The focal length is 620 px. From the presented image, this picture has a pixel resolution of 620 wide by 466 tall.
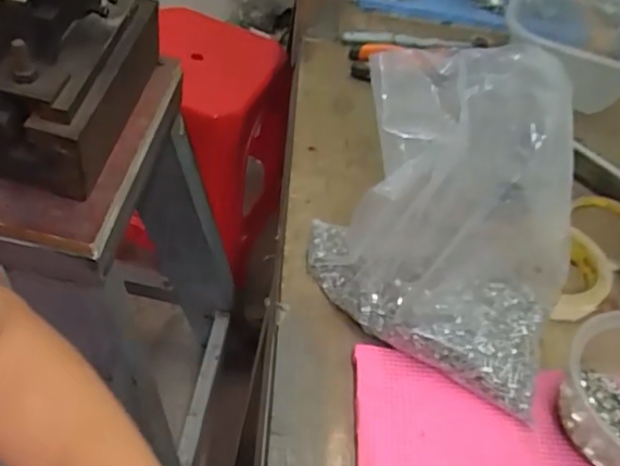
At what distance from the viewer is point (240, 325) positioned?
114.4 cm

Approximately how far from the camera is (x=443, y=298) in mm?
459

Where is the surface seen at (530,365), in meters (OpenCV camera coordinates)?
(0.154, 0.093, 0.445)

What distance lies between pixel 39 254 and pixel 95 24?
0.720 ft

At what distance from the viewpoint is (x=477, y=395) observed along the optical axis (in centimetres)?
43.6

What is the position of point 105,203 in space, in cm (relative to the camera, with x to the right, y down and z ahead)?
(-19.0, -2.7, 56.4)

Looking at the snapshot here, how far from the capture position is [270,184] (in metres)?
1.211

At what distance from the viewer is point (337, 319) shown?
0.483 metres

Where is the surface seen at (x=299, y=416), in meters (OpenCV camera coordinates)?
(-0.008, 0.126, 0.422)

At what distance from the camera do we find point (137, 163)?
612 mm

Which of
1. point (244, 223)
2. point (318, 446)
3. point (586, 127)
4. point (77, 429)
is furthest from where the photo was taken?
point (244, 223)

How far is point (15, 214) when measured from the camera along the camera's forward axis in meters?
0.541

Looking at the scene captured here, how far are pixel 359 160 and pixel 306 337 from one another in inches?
7.86

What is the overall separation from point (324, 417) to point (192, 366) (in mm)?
834

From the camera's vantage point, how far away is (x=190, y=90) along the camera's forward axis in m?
1.169

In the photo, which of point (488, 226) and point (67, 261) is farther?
point (67, 261)

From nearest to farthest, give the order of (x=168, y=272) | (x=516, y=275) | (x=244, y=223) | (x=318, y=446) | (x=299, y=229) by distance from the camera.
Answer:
(x=318, y=446), (x=516, y=275), (x=299, y=229), (x=168, y=272), (x=244, y=223)

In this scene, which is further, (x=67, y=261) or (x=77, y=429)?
(x=67, y=261)

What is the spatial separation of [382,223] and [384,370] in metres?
0.108

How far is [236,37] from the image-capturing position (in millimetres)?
1071

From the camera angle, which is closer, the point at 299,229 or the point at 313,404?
the point at 313,404

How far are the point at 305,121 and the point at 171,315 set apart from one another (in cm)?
72.8
